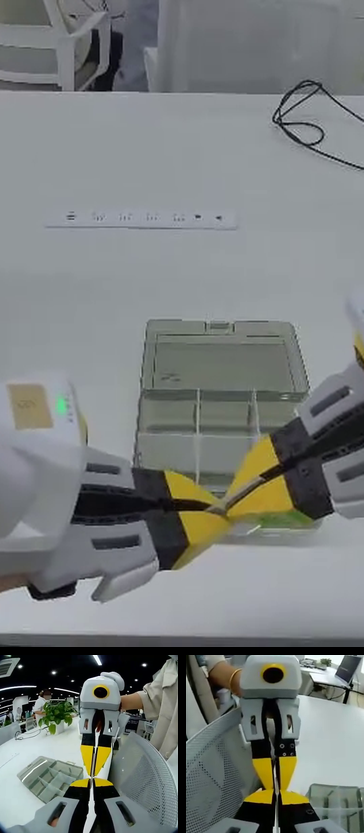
Input: I need to know: is the box located at (352, 816) over 80mm from the camera? Return a boolean.
Output: true
Input: distance the spot at (324, 732) and the box located at (352, 816)
Answer in mm. Roughly is fine.
Output: 312mm
Input: Along the camera's viewing axis, how much farther is the spot at (333, 682) than the spot at (296, 694) (mm)? Roughly is fine.
Output: 525mm
Input: For the spot at (324, 732) and the spot at (200, 732), how much farther from the camera is the first (mm)? Roughly is fine.
Output: 262mm
Input: how far is the spot at (333, 682) from the spot at (358, 676) in real life
Answer in mm. Roughly is fine.
Output: 4349mm
Input: Please determine whether the spot at (358, 676) is closer to the camera than the spot at (243, 735). Return a boolean.
Output: false
Input: Is it more than 200mm from the camera to the spot at (294, 677)? Return a boolean.
Output: false
